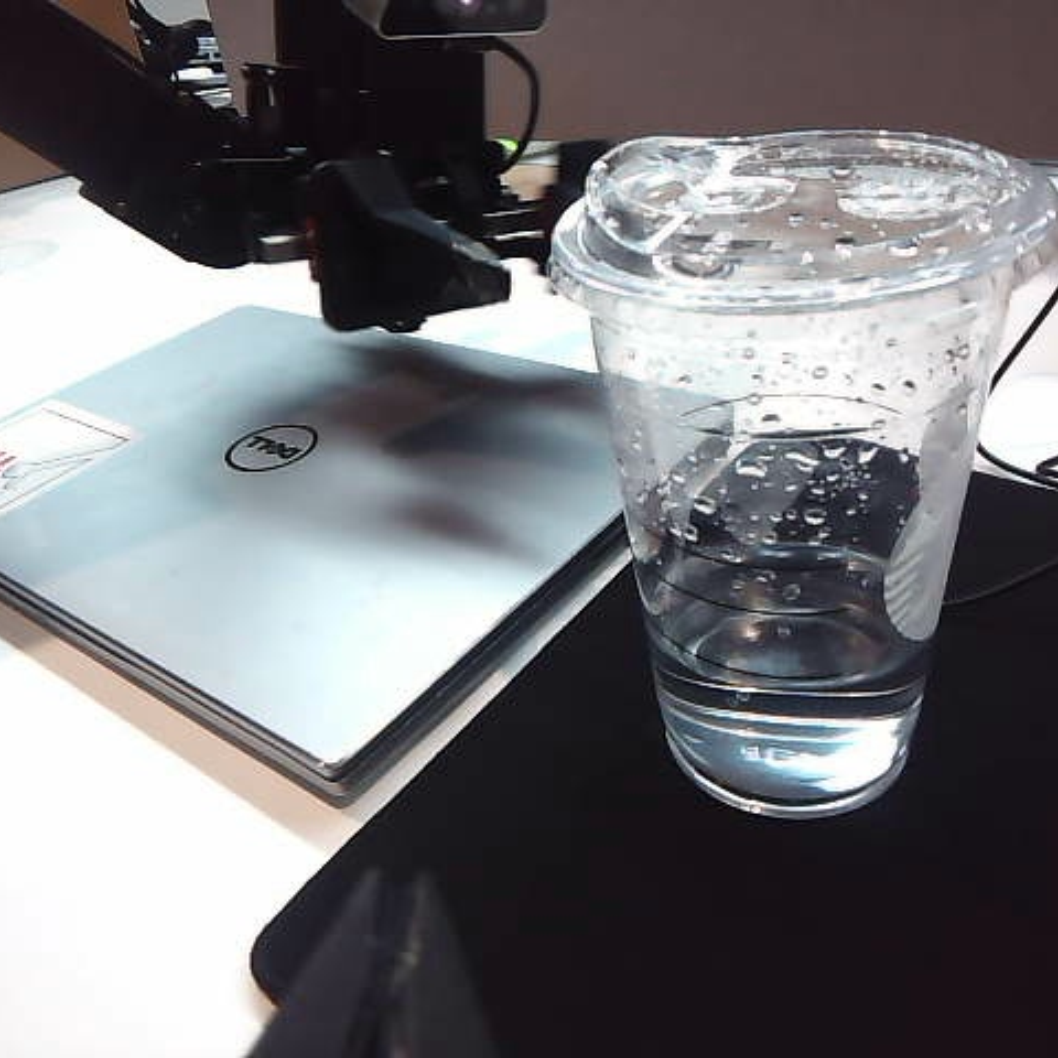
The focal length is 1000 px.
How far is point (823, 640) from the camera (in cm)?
21.6
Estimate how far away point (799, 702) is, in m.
0.228
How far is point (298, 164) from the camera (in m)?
0.386
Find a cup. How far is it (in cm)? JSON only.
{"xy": [794, 292], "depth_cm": 16.7}
